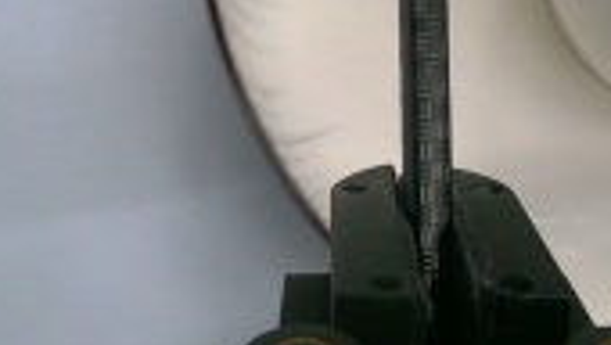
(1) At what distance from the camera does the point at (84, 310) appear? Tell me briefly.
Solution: Somewhere near 14.8cm.
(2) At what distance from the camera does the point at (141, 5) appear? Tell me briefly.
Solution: Somewhere near 16.8cm.
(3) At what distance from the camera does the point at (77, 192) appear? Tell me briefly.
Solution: Somewhere near 15.4cm.
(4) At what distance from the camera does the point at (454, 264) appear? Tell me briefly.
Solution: Somewhere near 9.1cm.
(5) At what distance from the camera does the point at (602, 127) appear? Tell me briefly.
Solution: Somewhere near 18.7cm.
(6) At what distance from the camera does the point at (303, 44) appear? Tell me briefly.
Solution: Somewhere near 16.6cm.
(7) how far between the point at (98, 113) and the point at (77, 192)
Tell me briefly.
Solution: Around 1.7cm, point to point.
